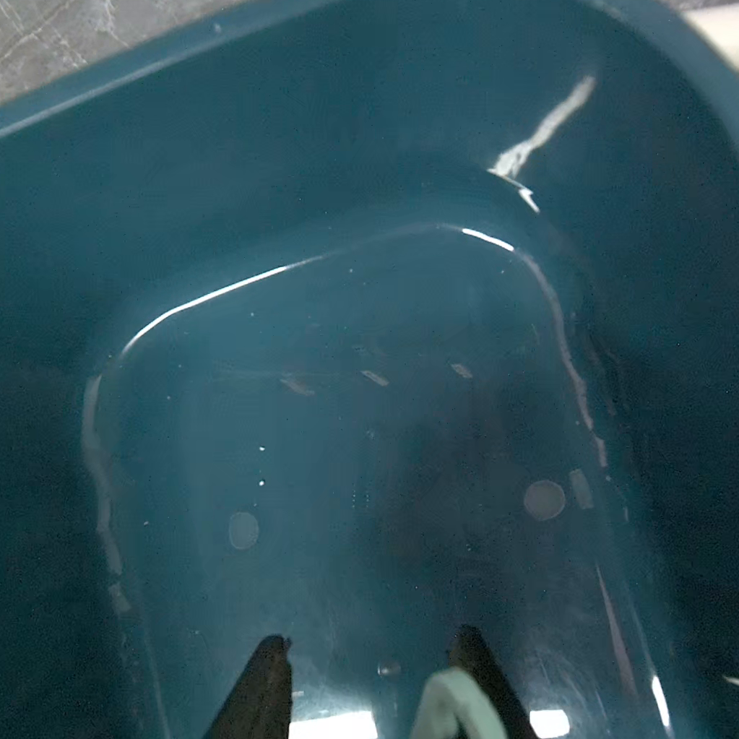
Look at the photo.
The distance from the fingertips to the pale clothespin at [454, 737] is 2.1 cm.
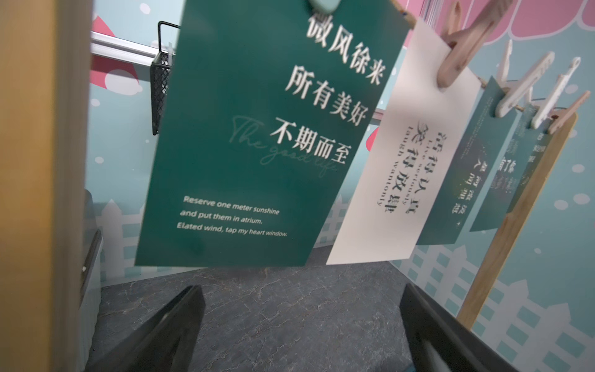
The distance from the fingertips to the green card at [257, 129] is 7.7 cm.
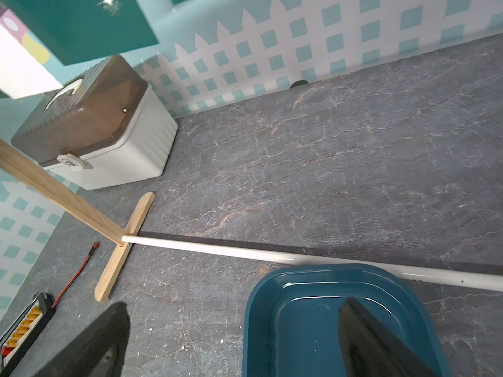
The distance from the fingertips to the blue tray at [284, 346] is 22.8 cm.
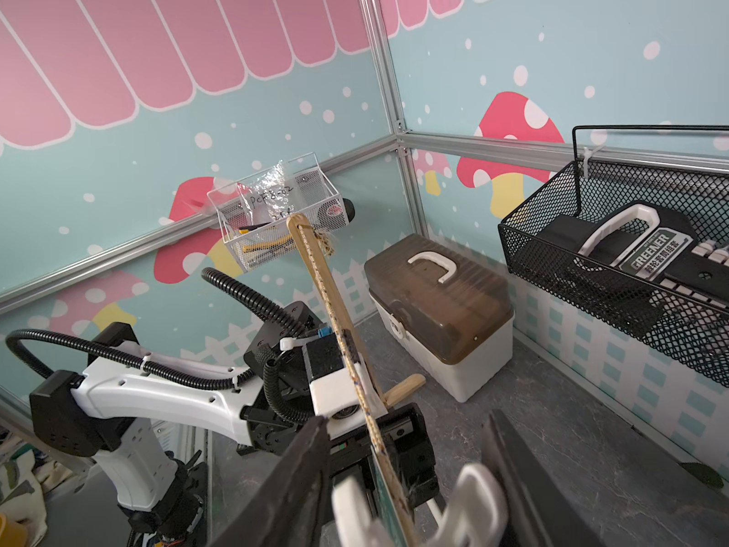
The distance from the fingertips to the white clothespin at [473, 502] is 2.6 cm.
